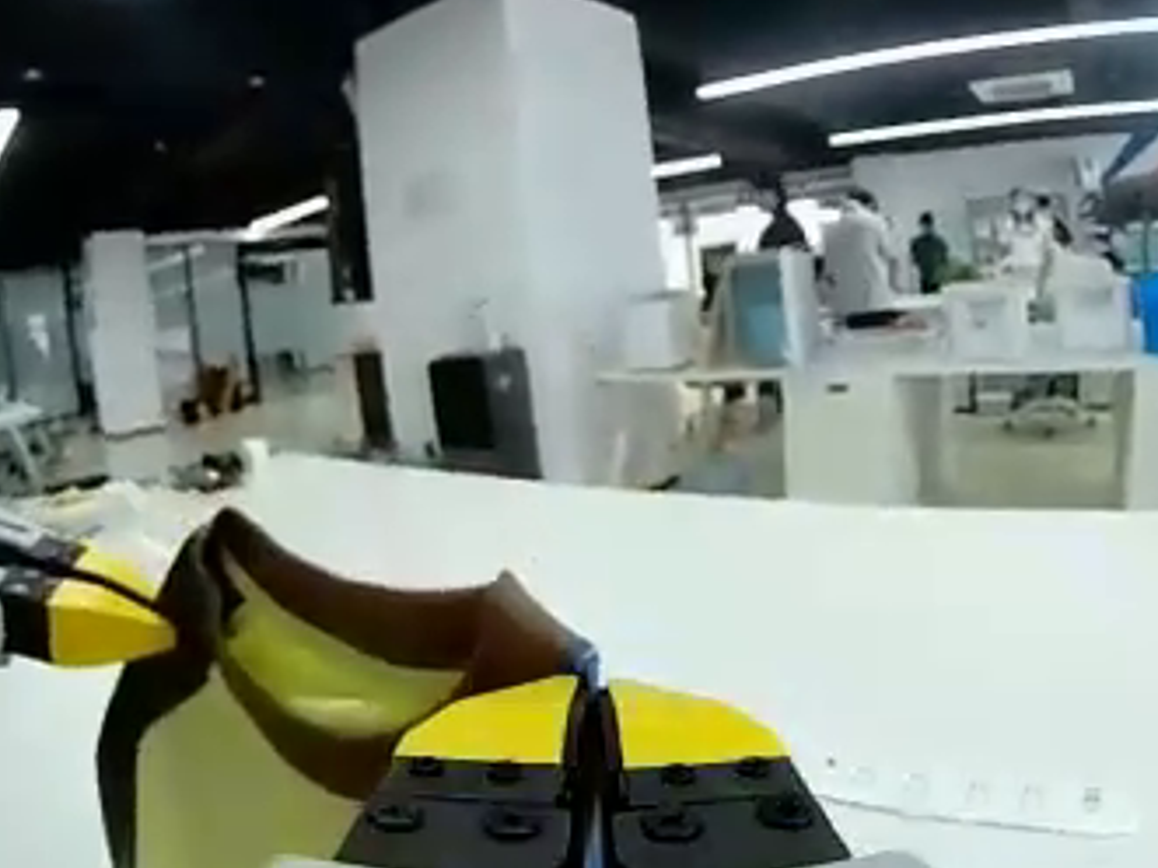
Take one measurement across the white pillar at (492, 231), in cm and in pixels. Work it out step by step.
Real size ≈ 139.4 cm
Endpoints: (369, 241), (655, 219)
Apparent size = sqrt((655 - 369)^2 + (241 - 219)^2) = 287 px
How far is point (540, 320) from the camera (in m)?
2.97
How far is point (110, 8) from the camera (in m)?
2.67
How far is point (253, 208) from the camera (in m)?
5.24
